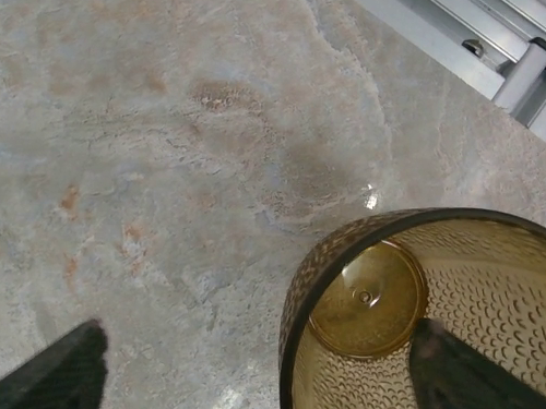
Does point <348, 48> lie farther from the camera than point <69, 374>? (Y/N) Y
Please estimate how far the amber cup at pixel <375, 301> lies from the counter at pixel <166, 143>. 0.100 m
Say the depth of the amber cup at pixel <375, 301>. 0.168 m
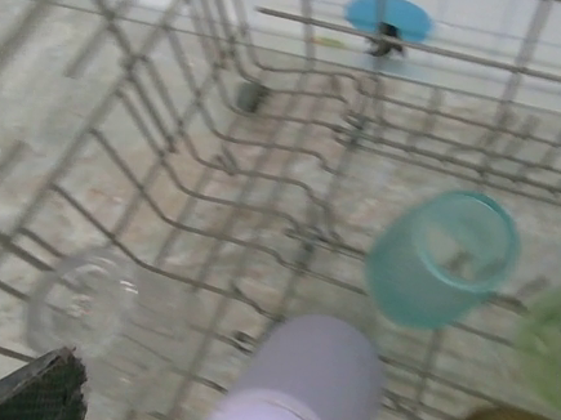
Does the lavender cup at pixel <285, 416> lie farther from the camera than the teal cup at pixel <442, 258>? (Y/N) N
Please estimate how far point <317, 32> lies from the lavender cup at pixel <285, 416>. 0.438 m
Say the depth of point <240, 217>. 0.442 m
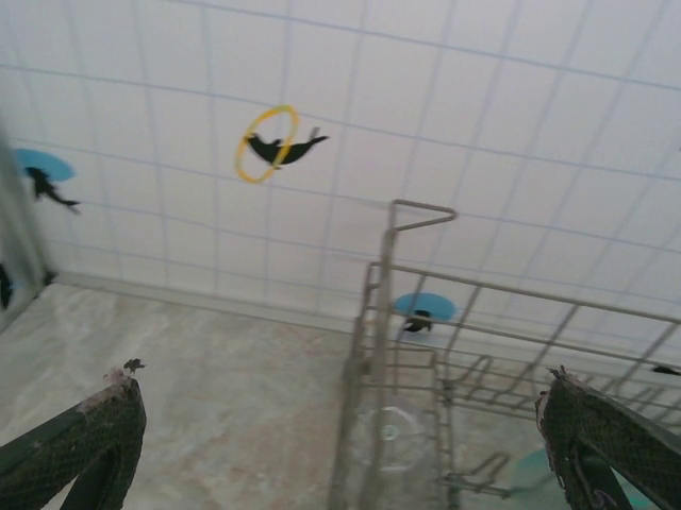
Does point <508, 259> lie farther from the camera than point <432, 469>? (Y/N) Y
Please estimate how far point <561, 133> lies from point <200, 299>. 0.507 m
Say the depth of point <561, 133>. 0.438 m
